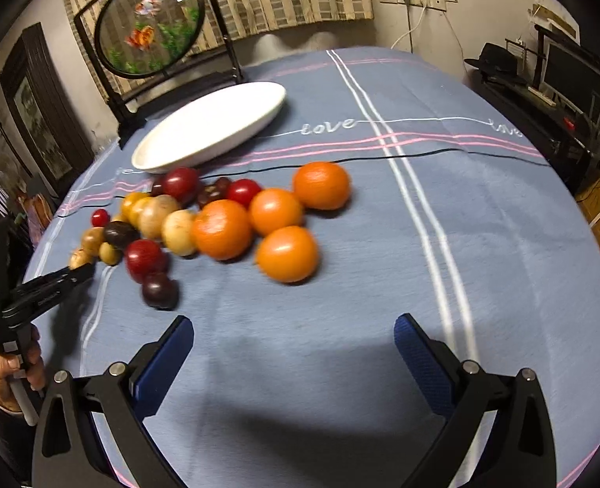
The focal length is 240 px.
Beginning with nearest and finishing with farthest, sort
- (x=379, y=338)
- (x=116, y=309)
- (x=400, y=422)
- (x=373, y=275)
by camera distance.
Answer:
(x=400, y=422)
(x=379, y=338)
(x=373, y=275)
(x=116, y=309)

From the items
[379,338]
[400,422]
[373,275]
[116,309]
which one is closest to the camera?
[400,422]

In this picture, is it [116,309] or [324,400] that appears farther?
[116,309]

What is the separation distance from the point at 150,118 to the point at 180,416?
714 millimetres

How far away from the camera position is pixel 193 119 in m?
0.373

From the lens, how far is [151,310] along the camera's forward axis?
166 millimetres

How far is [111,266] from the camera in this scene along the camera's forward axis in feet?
0.681

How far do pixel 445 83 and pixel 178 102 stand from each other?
0.594 metres

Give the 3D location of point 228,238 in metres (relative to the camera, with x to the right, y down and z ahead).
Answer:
(-0.049, -0.004, 0.162)

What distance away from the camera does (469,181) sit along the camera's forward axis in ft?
0.559

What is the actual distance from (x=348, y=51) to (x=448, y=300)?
2.046ft

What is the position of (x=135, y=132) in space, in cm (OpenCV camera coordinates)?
(-44.5, -30.5, 49.1)

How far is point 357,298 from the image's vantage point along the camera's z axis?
14.2 centimetres

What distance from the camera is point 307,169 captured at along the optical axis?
6.79 inches

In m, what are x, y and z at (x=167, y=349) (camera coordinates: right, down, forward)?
(-0.052, 0.041, 0.078)

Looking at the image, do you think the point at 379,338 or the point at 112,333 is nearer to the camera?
the point at 379,338

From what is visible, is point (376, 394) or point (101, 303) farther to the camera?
point (101, 303)

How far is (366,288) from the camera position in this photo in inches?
5.68

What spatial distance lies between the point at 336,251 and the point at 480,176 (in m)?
0.157

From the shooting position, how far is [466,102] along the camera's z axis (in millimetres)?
255

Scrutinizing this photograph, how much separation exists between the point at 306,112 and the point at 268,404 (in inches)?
12.91

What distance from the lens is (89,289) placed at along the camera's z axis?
0.196 meters

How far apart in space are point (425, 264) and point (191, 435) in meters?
0.187
